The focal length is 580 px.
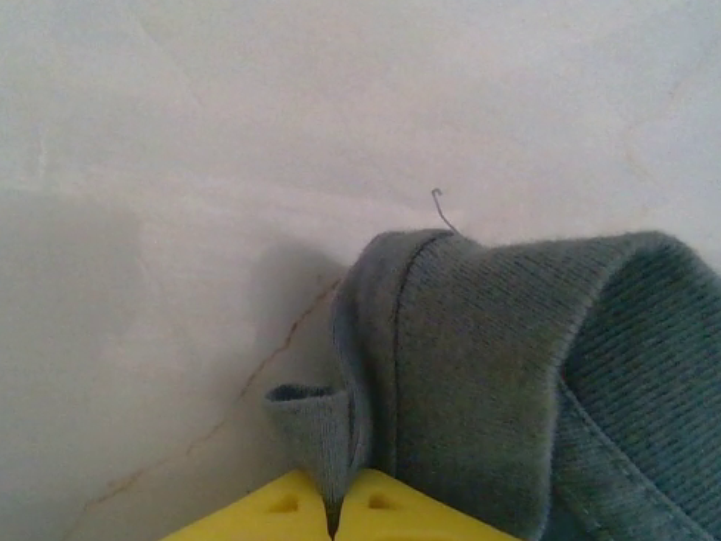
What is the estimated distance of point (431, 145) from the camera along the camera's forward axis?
0.379 feet

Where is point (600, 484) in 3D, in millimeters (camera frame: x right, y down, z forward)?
(35, 32, 86)

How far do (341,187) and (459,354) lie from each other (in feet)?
0.126

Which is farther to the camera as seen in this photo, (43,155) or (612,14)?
(612,14)

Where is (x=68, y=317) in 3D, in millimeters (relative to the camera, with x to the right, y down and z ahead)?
(-44, 7, 83)

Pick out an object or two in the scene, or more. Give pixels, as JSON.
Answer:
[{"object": "tiny loose thread", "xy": [443, 208]}]

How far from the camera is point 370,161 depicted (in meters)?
0.109

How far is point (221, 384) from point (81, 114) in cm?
4.7

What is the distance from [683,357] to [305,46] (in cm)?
7.8

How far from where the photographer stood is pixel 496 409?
0.266 feet

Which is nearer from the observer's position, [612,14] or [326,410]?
[326,410]

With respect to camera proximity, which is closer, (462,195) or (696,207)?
(462,195)

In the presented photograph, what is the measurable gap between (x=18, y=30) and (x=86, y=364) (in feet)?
0.162

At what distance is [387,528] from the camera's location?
72 millimetres

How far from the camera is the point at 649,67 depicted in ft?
0.483

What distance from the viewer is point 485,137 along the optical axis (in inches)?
4.80

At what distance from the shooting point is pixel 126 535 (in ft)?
0.287

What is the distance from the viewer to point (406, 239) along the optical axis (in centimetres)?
9.9
